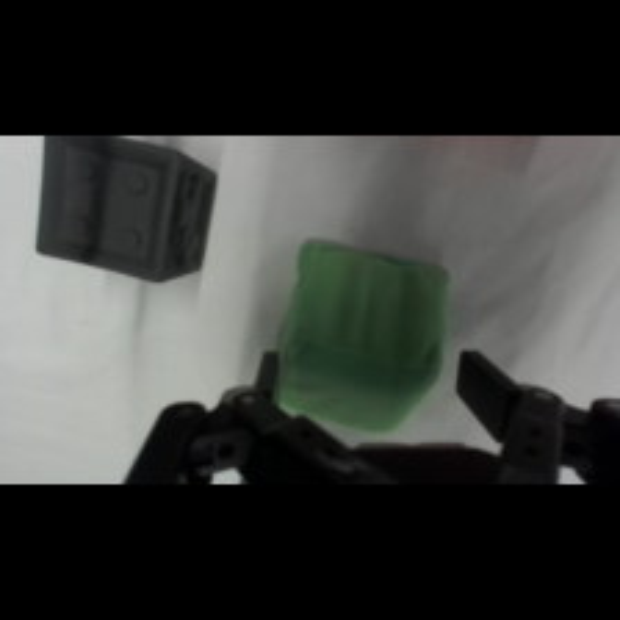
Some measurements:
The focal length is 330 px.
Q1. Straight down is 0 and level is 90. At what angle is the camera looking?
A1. About 12°.

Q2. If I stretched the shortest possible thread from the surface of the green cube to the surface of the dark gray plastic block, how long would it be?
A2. About 5cm.

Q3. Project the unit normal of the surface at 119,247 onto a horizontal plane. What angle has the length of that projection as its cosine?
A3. About 82°.

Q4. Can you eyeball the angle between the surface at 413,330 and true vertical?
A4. About 64°.

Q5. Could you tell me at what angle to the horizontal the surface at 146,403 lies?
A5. About 0°.

